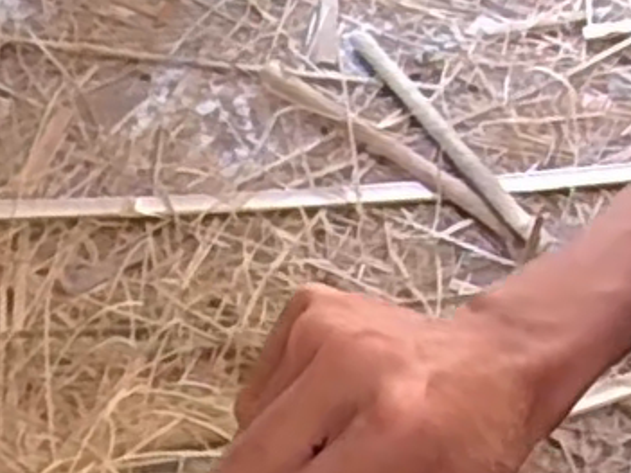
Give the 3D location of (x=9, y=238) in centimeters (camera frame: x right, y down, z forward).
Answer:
(-31.0, 0.1, 111.1)

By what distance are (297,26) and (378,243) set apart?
0.32m

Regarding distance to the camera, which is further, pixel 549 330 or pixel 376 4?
pixel 376 4

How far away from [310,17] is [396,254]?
1.135 feet

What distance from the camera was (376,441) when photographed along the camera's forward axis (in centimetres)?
29.7

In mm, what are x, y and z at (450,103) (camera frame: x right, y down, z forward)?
(150, -148, 1176)

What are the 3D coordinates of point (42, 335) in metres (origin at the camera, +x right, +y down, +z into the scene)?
(-0.262, 0.095, 1.049)

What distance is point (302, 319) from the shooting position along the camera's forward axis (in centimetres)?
33.8

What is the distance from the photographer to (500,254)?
1.09 m

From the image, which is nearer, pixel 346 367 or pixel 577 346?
pixel 346 367

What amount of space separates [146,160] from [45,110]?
0.14 meters

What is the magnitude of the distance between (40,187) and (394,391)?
2.995 feet

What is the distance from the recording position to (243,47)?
49.35 inches

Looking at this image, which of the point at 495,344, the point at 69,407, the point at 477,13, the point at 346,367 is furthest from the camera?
the point at 477,13

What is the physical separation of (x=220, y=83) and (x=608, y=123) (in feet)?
1.44

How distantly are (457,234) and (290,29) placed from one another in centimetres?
34.1

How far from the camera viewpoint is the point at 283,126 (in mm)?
1176

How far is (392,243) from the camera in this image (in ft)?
3.60

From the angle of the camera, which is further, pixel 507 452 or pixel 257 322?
pixel 257 322

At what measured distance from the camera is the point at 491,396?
33.9 cm

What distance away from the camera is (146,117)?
1.21 metres

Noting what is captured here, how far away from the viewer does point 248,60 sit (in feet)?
4.07

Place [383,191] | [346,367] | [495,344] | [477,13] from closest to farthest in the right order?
1. [346,367]
2. [495,344]
3. [383,191]
4. [477,13]
